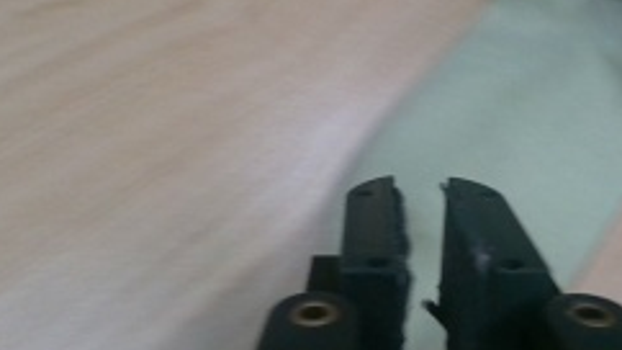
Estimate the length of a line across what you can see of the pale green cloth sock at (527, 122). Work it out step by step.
Real size ≈ 7.4 cm
Endpoints: (454, 52), (618, 208)
Apparent size = √((618 - 454)² + (208 - 52)²) = 226 px
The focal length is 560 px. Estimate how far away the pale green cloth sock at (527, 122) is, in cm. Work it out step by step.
Depth = focal length × real size / apparent size = 560 × 7.4 / 226 = 18.3 cm
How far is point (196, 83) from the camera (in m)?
0.17
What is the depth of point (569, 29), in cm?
20.3
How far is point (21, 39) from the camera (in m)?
0.17
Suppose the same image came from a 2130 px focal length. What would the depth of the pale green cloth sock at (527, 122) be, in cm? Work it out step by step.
Depth = focal length × real size / apparent size = 2130 × 7.4 / 226 = 69.7 cm
